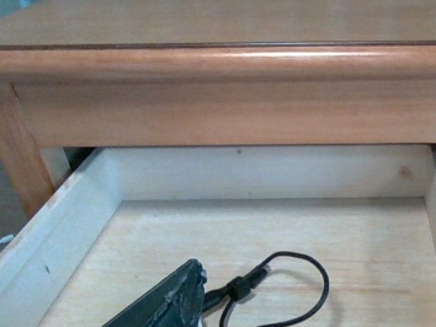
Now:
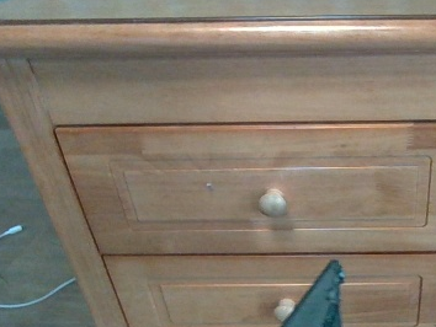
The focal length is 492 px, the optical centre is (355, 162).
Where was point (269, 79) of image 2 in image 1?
[253, 103]
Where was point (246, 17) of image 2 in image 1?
[230, 43]
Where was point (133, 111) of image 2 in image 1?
[118, 134]
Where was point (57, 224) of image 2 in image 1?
hidden
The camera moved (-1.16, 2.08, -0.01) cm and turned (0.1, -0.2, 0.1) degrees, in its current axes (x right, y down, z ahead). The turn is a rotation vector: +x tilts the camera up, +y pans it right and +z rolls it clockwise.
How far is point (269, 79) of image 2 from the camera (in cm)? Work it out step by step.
Match in image 1: (253, 103)
Lens distortion: small
Without the rotation = (253, 103) rotated by (-0.1, 0.2, -0.1) degrees = (255, 104)
Parallax in y = 104 − 79 = 25 px
Pixels from centre = 104 − 162 = -58 px
Depth = (focal length × move down − pixels from centre × move ahead) ÷ parallax = (492 × 2.08 − (-58) × (-0.01)) ÷ 25 = (1023.36 − 0.58) ÷ 25 = 1022.78 ÷ 25 = 40.9 cm
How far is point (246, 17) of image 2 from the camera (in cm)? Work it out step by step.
Match in image 1: (230, 43)
Lens distortion: small
Without the rotation = (230, 43) rotated by (-0.1, 0.2, -0.1) degrees = (232, 44)
Parallax in y = 44 − 17 = 27 px
Pixels from centre = 44 − 162 = -118 px
Depth = (focal length × move down − pixels from centre × move ahead) ÷ parallax = (492 × 2.08 − (-118) × (-0.01)) ÷ 27 = (1023.36 − 1.18) ÷ 27 = 1022.18 ÷ 27 = 37.9 cm
